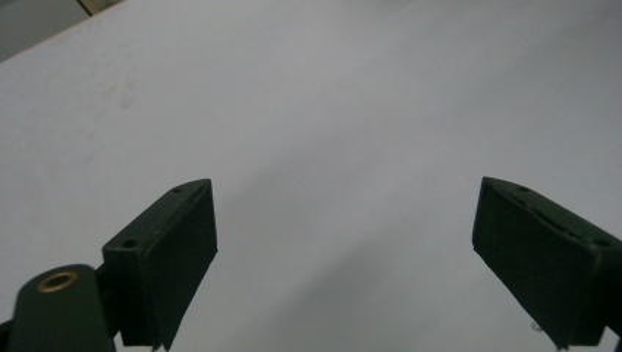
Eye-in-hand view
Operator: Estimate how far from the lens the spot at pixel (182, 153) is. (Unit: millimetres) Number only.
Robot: 211
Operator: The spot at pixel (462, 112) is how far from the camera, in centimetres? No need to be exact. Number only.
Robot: 18
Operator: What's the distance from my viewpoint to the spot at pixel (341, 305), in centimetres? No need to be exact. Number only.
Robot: 14
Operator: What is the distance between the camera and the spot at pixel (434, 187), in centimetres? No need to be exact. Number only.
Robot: 16
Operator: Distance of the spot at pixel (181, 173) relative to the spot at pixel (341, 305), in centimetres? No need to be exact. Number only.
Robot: 13
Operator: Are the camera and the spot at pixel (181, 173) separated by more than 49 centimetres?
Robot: No
